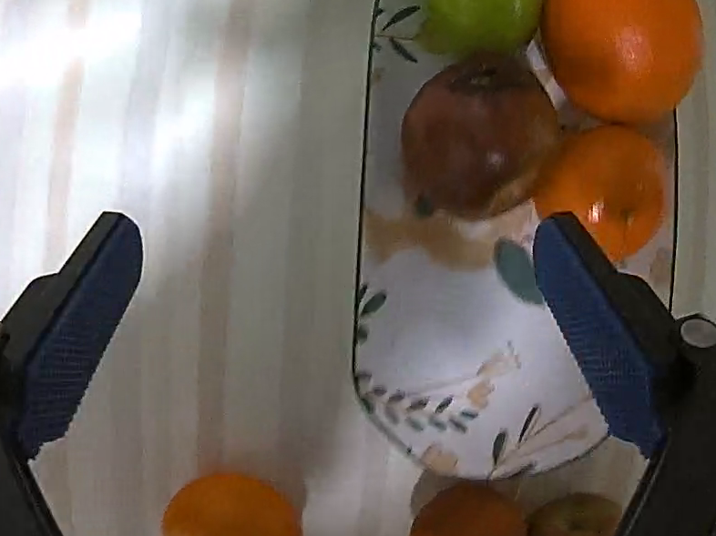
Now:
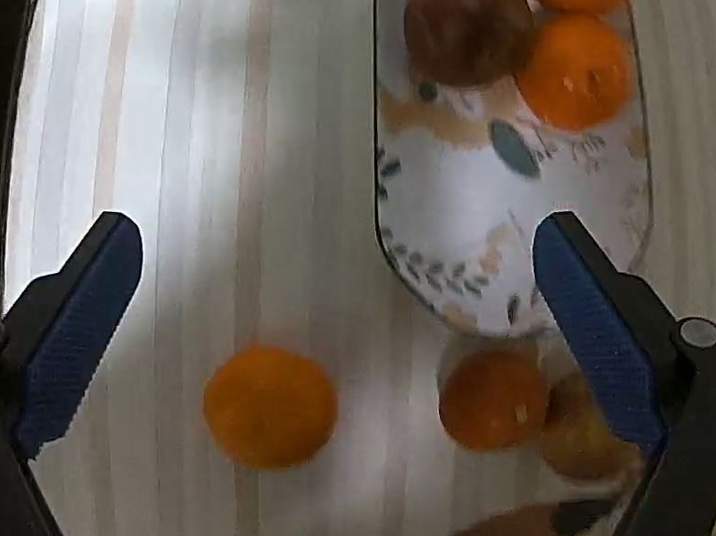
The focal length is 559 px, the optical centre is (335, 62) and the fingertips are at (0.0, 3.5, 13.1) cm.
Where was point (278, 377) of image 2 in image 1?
[239, 513]
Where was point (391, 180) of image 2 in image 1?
[373, 317]
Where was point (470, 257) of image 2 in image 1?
[458, 391]
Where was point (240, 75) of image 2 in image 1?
[206, 157]
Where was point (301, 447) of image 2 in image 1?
out of view
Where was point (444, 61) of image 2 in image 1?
[448, 192]
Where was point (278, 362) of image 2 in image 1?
[240, 488]
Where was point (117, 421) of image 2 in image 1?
[81, 514]
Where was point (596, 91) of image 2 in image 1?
[626, 224]
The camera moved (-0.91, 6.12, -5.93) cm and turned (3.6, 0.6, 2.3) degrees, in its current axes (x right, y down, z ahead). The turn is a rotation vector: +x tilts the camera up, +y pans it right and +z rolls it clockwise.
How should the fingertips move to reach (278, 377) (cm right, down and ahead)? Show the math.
Match in image 1: (239, 513)
Lens distortion: too large to triangulate
Estimated depth ≈ 22.3 cm
Right of the camera ≈ -2.6 cm
Down from the camera ≈ 14.3 cm
From the fingertips = (right, down, depth) - fingertips = (-2.6, 14.3, 22.3) - (0.0, 3.5, 13.1) = (-2.6, 10.8, 9.2) cm
Would closing now pinch that exact spot? no
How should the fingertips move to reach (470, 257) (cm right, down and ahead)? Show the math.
Match in image 1: (458, 391)
Lens distortion: too large to triangulate
Estimated depth ≈ 27.2 cm
Right of the camera ≈ 7.0 cm
Down from the camera ≈ 10.2 cm
From the fingertips = (right, down, depth) - fingertips = (7.0, 10.2, 27.2) - (0.0, 3.5, 13.1) = (7.0, 6.7, 14.1) cm
Would closing now pinch that exact spot? no
